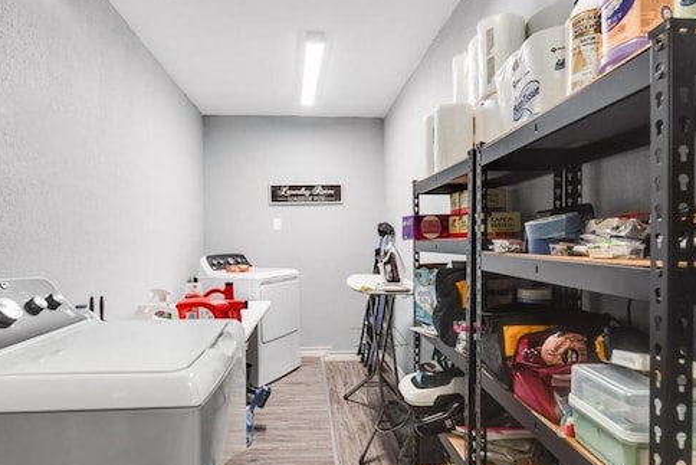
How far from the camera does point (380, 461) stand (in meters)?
2.49

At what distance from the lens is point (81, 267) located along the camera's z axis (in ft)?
6.43

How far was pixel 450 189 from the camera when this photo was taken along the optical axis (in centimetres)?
226

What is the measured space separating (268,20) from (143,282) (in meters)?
1.78

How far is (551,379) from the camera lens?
3.68 feet

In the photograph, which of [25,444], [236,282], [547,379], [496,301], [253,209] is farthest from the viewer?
[253,209]

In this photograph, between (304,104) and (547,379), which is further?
(304,104)

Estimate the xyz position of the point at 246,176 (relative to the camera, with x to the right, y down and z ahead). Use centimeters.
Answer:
(-106, -58, 455)

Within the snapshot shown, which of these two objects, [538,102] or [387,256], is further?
[387,256]

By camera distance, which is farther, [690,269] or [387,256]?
[387,256]

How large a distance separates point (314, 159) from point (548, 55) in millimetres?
3610

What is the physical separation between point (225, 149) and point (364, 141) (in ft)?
4.78

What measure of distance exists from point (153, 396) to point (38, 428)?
178 mm

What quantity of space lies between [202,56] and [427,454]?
2889 millimetres

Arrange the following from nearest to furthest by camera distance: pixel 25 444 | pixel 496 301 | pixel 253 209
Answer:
1. pixel 25 444
2. pixel 496 301
3. pixel 253 209

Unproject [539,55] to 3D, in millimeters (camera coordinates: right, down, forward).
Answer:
(468, -434, 1152)

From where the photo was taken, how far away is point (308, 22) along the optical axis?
2.63 meters

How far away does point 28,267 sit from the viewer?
61.7 inches

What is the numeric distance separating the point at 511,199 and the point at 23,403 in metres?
1.83

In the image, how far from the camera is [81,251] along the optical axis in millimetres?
1964

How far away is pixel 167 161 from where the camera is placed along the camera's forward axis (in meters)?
3.33

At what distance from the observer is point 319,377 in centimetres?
390

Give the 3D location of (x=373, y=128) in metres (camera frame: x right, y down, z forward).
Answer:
(0.25, -1.08, 4.73)
